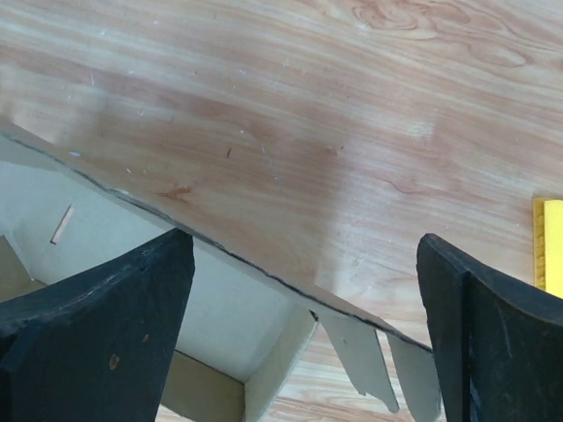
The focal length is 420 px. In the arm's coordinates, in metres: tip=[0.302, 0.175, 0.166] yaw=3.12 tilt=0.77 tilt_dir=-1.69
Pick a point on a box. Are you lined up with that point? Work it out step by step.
Box: pixel (29, 206)
Spot straight below the gripper: (295, 188)
Offset right in the image ≈ -0.184 m
Offset up in the image ≈ -0.010 m
Image right, in the arm's axes = (cos(yaw), sin(yaw)) = (cos(3.12), sin(3.12)) = (-1.000, 0.022)
Image up, in the arm's axes = (-sin(yaw), cos(yaw)) = (-0.022, -1.000)
Move = offset right × image right + offset up × image up = -0.184 × (-1.000, 0.022) + (-0.010) × (-0.022, -1.000) = (0.184, 0.006) m
Goal = tip + move = (0.302, 0.175) + (0.184, 0.006) = (0.486, 0.181) m
Length of the move = √(0.184² + 0.006²) = 0.184 m
Lined up (within 0.02 m)? 0.184 ≥ 0.02, so no
